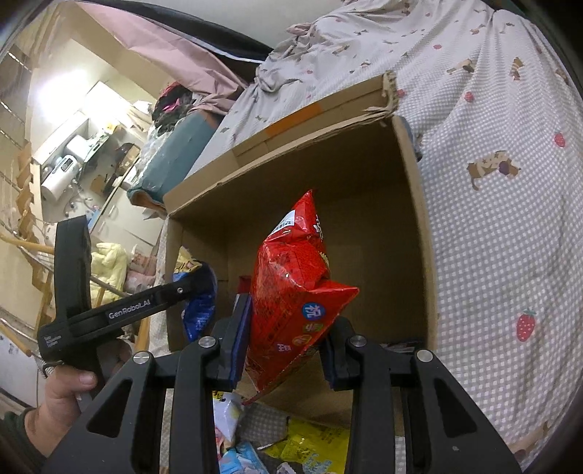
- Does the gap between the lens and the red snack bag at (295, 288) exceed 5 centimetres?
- Yes
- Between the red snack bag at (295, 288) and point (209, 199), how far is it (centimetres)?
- Roughly 18.1 centimetres
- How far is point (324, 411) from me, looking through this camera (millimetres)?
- Roughly 119 millimetres
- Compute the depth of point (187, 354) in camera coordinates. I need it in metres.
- Roughly 0.069 metres
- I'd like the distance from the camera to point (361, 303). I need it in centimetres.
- Roughly 19.8 centimetres
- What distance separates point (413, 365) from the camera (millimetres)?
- Roughly 62 millimetres
